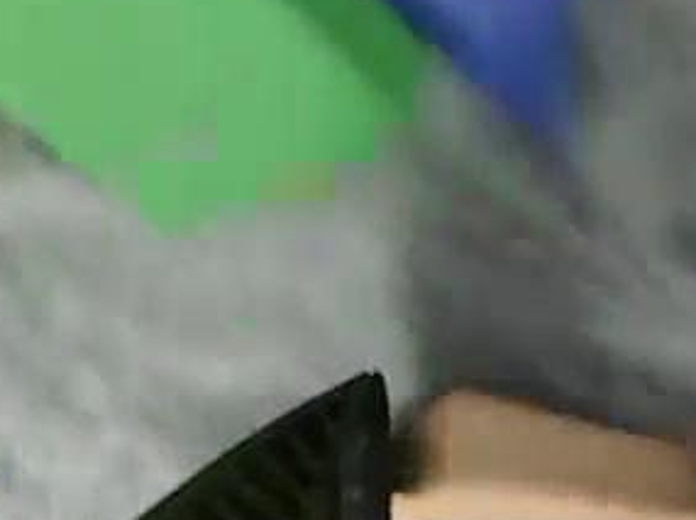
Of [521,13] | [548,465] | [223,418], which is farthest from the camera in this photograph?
[223,418]

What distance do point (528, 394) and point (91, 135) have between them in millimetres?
56

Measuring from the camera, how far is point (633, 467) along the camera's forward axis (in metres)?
0.118

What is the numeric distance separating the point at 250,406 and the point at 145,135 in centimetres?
4.9

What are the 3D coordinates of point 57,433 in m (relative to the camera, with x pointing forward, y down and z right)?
(0.145, 0.022, -0.036)

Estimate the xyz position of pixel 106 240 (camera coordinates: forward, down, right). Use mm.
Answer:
(122, -2, -26)

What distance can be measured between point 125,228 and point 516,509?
2.02 inches

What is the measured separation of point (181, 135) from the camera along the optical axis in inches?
3.71

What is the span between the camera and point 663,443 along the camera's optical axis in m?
0.121

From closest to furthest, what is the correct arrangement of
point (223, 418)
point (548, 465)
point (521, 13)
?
point (521, 13) → point (548, 465) → point (223, 418)

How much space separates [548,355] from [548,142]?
0.028 m

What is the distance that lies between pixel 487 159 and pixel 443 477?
33 millimetres

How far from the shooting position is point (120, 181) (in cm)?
10.0

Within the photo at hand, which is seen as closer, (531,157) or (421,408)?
(531,157)

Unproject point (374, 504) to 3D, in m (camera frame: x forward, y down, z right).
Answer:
(0.115, 0.025, 0.003)

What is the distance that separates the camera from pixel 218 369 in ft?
0.431

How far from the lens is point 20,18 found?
0.091 m

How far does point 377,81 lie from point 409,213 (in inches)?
1.03

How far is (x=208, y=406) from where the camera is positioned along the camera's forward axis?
13.6 centimetres

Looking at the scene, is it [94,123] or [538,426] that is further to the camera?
[538,426]

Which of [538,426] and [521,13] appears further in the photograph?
[538,426]

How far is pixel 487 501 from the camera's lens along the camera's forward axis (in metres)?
0.115

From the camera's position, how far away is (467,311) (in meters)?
0.118
